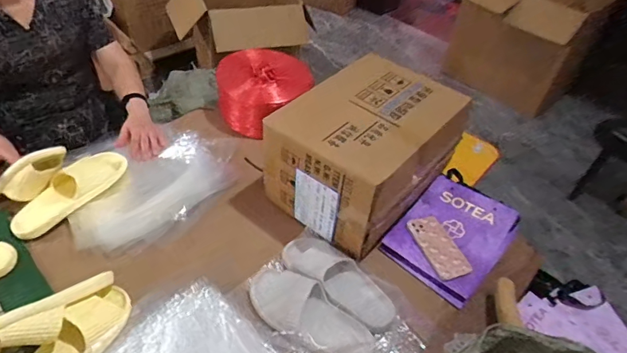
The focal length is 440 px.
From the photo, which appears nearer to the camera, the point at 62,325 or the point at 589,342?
the point at 62,325

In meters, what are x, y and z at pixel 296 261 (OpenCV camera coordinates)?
(-0.035, 0.168, 0.874)

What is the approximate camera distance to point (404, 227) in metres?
0.967

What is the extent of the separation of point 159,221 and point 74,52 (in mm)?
590

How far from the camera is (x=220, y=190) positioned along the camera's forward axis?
101.5 cm

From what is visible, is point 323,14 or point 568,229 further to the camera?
point 323,14

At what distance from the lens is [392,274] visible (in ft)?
2.994

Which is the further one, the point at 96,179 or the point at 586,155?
the point at 586,155

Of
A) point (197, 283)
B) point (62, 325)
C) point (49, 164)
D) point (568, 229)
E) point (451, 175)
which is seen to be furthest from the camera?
point (568, 229)

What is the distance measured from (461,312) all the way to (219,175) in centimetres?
60.2

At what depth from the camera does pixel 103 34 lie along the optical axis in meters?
1.183

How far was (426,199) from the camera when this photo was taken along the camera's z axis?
3.356ft

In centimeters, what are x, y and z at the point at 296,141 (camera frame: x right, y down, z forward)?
(-3.3, -6.7, 83.4)

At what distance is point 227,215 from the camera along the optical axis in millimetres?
960

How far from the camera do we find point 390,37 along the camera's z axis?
2757 mm

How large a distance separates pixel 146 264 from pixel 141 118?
400mm

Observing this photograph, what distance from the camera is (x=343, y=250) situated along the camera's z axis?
0.917 m

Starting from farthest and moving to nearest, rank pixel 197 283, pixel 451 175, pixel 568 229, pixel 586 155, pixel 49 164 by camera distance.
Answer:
pixel 586 155
pixel 568 229
pixel 451 175
pixel 49 164
pixel 197 283

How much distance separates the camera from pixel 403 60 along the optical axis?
2730mm

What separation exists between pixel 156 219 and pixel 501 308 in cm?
70.9

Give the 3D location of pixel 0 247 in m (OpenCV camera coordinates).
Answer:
(-0.591, 0.135, 0.830)

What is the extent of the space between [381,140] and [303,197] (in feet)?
0.663

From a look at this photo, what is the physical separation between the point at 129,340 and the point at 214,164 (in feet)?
1.413
